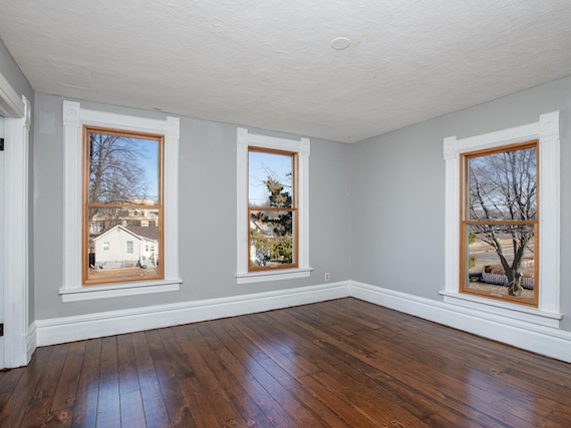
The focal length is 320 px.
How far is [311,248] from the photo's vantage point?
5.12 m

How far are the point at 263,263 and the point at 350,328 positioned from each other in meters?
1.57

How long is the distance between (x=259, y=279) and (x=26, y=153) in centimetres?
300

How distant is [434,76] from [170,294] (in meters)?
3.76

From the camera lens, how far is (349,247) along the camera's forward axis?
18.1ft

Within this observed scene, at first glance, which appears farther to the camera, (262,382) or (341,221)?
(341,221)

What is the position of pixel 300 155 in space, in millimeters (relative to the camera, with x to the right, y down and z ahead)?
(235, -911, 5014)

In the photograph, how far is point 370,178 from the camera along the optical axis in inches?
203

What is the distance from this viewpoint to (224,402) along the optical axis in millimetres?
2329

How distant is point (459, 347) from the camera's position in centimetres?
332

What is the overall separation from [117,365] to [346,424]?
2.10m

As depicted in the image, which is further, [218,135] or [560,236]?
[218,135]

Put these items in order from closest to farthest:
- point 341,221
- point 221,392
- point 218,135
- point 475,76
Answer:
point 221,392 < point 475,76 < point 218,135 < point 341,221

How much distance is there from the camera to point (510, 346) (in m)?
3.33

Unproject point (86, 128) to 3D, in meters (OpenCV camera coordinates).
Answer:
(-2.24, -0.96, 3.63)

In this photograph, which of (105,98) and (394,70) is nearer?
(394,70)

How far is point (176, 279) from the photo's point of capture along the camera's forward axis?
4014mm

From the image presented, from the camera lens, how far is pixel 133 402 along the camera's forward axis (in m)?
2.33

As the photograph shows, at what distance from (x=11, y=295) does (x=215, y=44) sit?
9.09ft

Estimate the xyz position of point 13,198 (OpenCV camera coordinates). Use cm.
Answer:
(-240, -13, 284)

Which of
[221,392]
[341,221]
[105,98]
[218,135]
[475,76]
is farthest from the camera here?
[341,221]

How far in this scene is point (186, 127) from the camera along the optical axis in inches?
162

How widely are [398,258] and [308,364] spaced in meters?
2.37
